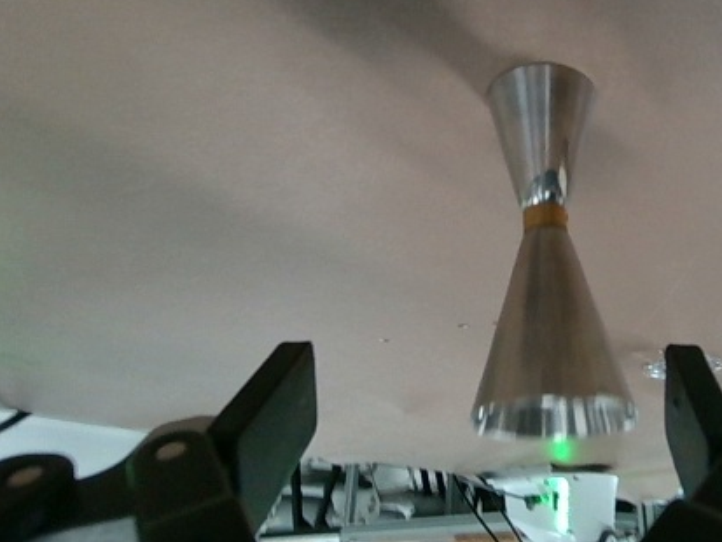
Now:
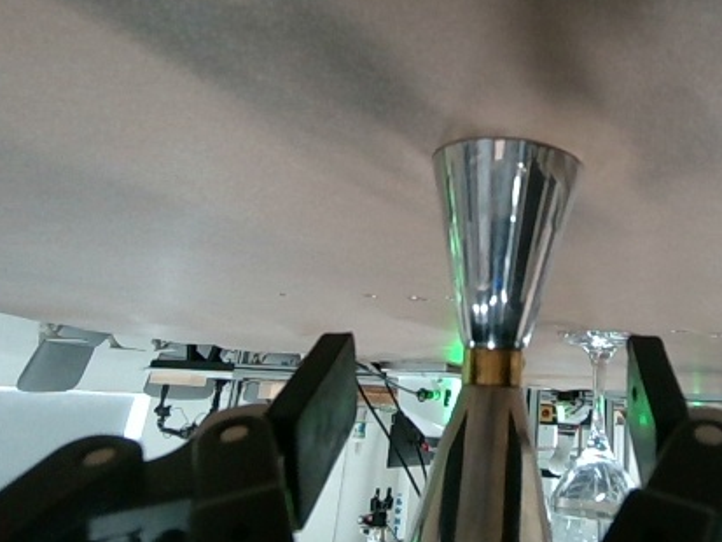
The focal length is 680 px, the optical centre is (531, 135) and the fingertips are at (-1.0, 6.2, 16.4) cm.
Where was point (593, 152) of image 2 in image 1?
[601, 68]
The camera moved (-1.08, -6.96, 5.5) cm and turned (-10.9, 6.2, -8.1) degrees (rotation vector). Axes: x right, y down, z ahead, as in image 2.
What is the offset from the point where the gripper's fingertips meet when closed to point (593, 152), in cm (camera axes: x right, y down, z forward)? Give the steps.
In image 1: (601, 68)
Lens distortion: small
With the camera's turn undone = (601, 68) rotated by (10.9, -6.2, 8.1) degrees = (547, -60)
Parallax in y = -60 - 152 = -212 px
Pixels from centre = -60 - 135 = -195 px
Depth = (focal length × move down - pixels from centre × move ahead) / parallax = (680 × (-6.96) - (-195) × 5.5) / (-212) = (-4732.8 - (-1072.5)) / (-212) = -3660.3 / (-212) = 17.3 cm
Right of the camera = (x - centre x) × depth / focal length = (593 - 531) × 17.3 / 680 = 1.6 cm
Down from the camera = (y - centre y) × depth / focal length = (152 - 135) × 17.3 / 680 = 0.4 cm
Offset = (right, down, depth) - fingertips = (1.6, 0.4, 17.3) - (-1.0, 6.2, 16.4) = (2.6, -5.8, 0.9) cm
Is that point where the fingertips would close? no
